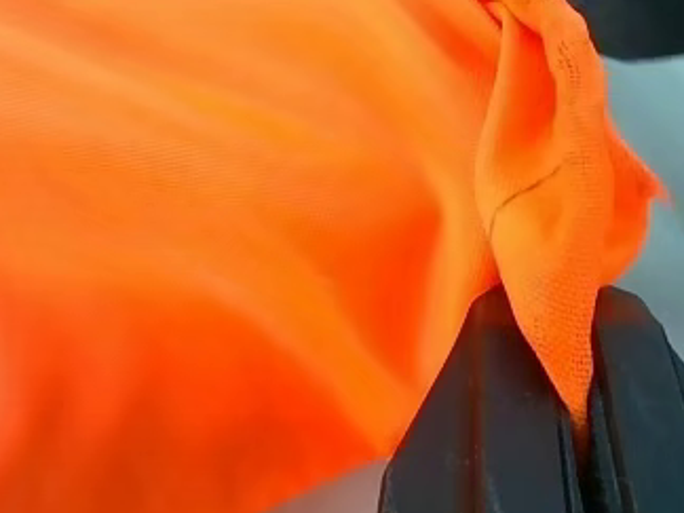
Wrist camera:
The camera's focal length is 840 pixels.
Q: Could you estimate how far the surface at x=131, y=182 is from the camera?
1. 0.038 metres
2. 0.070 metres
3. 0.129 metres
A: 3
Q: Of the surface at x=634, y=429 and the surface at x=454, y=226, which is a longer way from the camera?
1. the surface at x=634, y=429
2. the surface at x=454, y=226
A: 2
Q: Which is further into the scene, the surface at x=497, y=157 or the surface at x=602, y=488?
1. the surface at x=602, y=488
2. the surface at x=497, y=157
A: 2
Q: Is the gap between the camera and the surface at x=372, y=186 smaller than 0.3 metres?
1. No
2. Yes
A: 2
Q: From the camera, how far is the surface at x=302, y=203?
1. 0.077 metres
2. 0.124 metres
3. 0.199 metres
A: 2
